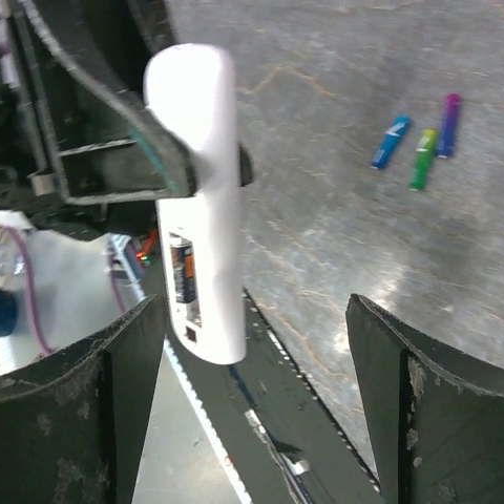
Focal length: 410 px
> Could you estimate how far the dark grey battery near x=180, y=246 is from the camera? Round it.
~0.18 metres.
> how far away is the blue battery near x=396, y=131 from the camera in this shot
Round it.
~0.30 metres.
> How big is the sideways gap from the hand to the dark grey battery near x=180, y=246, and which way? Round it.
Left by 0.03 metres.
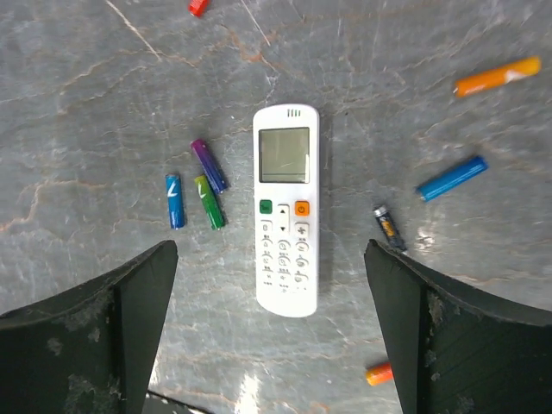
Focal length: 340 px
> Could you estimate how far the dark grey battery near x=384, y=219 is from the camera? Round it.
~0.22 metres.
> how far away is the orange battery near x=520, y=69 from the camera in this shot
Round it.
~0.19 metres.
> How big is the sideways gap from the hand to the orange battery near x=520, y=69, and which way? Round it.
Right by 0.14 metres.
